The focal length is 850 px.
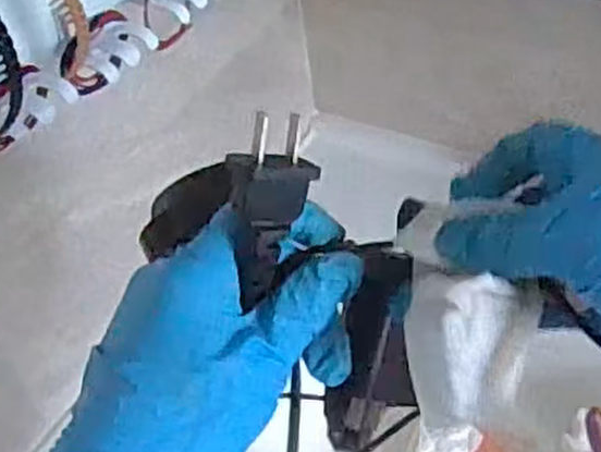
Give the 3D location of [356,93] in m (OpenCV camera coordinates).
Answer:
(0.065, -0.154, 0.971)

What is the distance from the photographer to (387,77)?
3.099 ft

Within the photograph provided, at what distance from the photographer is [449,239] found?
0.989 feet

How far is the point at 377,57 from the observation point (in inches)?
36.80

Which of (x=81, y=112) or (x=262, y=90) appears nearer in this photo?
(x=81, y=112)

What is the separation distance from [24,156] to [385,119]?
1.453 feet

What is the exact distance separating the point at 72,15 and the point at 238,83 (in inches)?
16.49

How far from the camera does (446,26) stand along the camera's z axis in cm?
87.5

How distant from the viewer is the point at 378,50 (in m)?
0.931

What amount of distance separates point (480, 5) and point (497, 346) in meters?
0.622

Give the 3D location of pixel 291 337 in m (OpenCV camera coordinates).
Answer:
(-0.003, 0.037, 0.293)

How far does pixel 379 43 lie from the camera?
3.032 feet

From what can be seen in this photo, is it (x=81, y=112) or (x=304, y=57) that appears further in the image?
(x=304, y=57)

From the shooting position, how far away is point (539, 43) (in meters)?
0.818

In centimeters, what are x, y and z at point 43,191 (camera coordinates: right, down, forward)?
(-20.5, -2.9, 68.9)

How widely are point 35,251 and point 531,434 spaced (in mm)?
480

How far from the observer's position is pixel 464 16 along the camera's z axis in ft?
2.808

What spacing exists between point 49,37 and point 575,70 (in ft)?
1.655

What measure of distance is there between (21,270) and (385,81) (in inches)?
17.91

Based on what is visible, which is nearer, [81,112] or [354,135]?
[81,112]

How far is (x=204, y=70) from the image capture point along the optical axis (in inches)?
31.98
